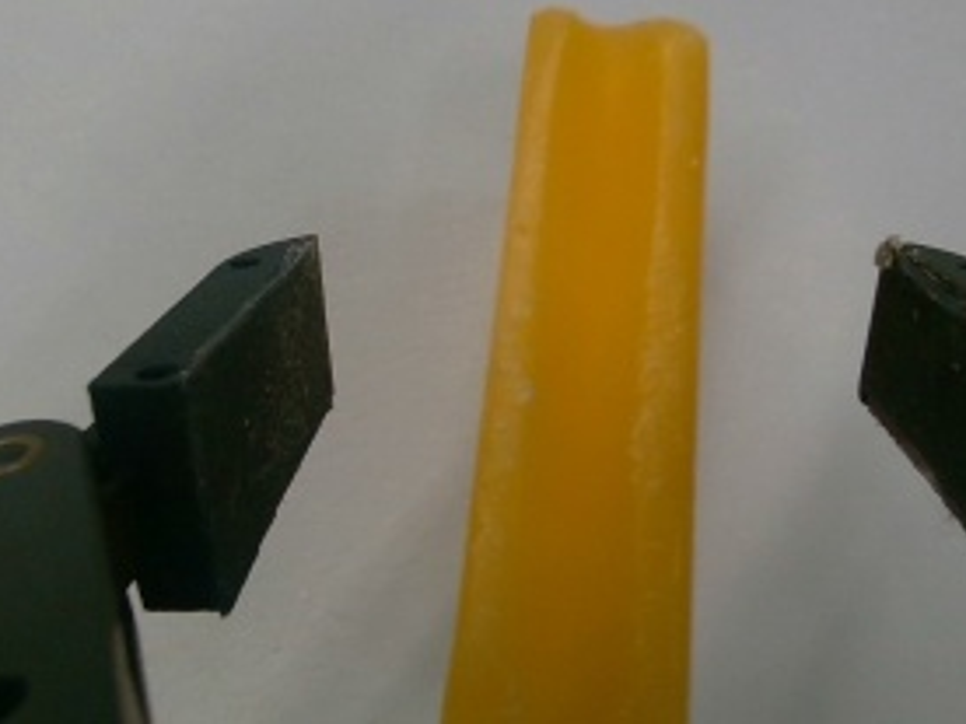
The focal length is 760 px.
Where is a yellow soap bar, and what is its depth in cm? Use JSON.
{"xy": [572, 613], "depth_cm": 9.2}
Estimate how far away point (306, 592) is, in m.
0.15
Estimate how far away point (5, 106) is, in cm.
18.9
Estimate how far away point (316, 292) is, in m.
0.10
